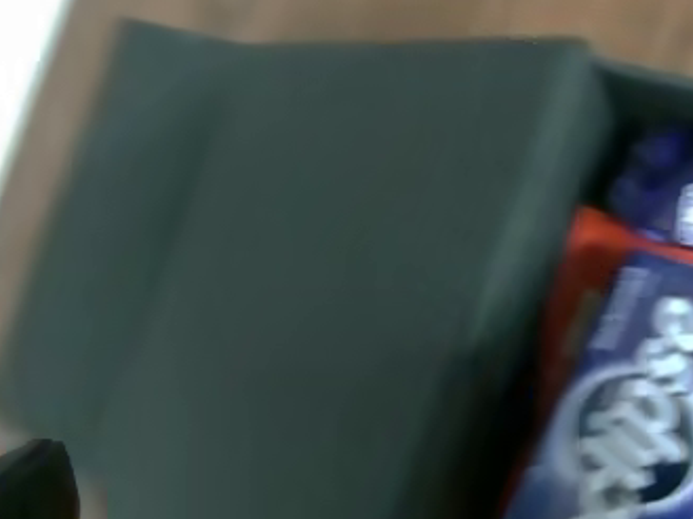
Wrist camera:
### If the photo were cut vertically halfway between the lid at (283, 260) and the red-and-blue Eclipse packet at (643, 412), would the lid at (283, 260) be on the right or left piece?
1) right 2) left
2) left

### If I drag the lid at (283, 260) straight toward the red-and-blue Eclipse packet at (643, 412), which way does it move in the image, right or left?
1) right 2) left
1) right

